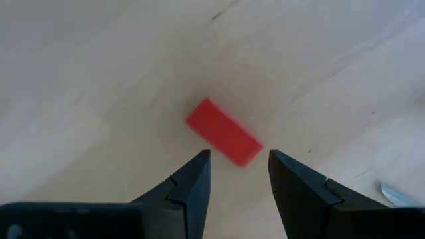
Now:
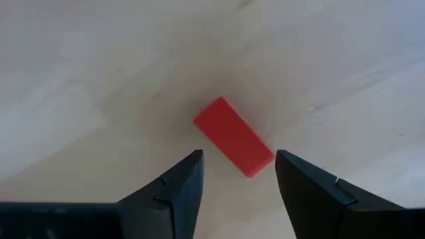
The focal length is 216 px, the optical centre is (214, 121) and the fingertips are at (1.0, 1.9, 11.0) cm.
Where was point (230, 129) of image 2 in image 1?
[217, 124]
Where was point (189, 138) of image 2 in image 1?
[183, 138]
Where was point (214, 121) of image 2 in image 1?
[203, 120]
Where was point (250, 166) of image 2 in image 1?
[241, 158]
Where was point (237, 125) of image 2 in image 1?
[222, 120]
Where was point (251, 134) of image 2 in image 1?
[238, 128]
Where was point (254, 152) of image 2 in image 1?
[243, 144]
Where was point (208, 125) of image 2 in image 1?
[199, 125]
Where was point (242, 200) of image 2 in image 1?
[237, 190]
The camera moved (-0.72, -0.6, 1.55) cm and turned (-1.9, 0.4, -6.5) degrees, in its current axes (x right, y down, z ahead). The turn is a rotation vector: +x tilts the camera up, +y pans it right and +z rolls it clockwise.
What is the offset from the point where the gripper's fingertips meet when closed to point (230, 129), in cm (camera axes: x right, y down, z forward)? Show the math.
Same point in image 1: (217, 124)
Lens distortion: small
With the camera's turn undone = (217, 124) rotated by (1.9, -0.4, 6.5) degrees = (216, 117)
Parallax in x = 216 − 230 = -14 px
Pixels from centre = 216 − 214 = 2 px
Depth = (focal length × move right − pixels from centre × move ahead) / parallax = (216 × (-0.72) − 2 × 1.55) / (-14) = (-155.52 − 3.1) / (-14) = -158.62 / (-14) = 11.3 cm
Right of the camera = (x − centre x) × depth / focal length = (230 − 214) × 11.3 / 216 = 0.8 cm
Down from the camera = (y − centre y) × depth / focal length = (129 − 121) × 11.3 / 216 = 0.4 cm
From the fingertips = (right, down, depth) − fingertips = (0.8, 0.4, 11.3) − (1.0, 1.9, 11.0) = (-0.2, -1.5, 0.3) cm
Between the fingers? maybe
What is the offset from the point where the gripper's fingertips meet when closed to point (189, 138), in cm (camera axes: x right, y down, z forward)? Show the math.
Same point in image 1: (183, 138)
Lens distortion: small
With the camera's turn undone = (183, 138) rotated by (1.9, -0.4, 6.5) degrees = (180, 127)
Parallax in y = 127 − 138 = -11 px
Pixels from centre = 127 − 121 = 6 px
Depth = (focal length × move down − pixels from centre × move ahead) / parallax = (216 × (-0.6) − 6 × 1.55) / (-11) = (-129.6 − 9.3) / (-11) = -138.9 / (-11) = 12.6 cm
Right of the camera = (x − centre x) × depth / focal length = (189 − 214) × 12.6 / 216 = -1.5 cm
Down from the camera = (y − centre y) × depth / focal length = (138 − 121) × 12.6 / 216 = 1.0 cm
From the fingertips = (right, down, depth) − fingertips = (-1.5, 1.0, 12.6) − (1.0, 1.9, 11.0) = (-2.5, -0.9, 1.6) cm
Between the fingers? no
